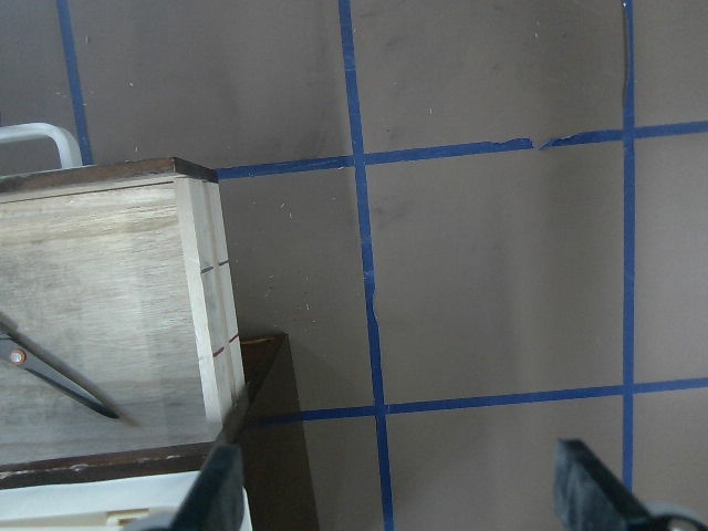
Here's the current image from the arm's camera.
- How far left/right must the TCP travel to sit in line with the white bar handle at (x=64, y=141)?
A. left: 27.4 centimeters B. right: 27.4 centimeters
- A
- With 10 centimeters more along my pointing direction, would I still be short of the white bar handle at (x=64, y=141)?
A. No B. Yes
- B
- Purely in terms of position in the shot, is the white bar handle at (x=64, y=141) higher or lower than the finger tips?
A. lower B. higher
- B
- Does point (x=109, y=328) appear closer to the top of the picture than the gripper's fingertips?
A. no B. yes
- B
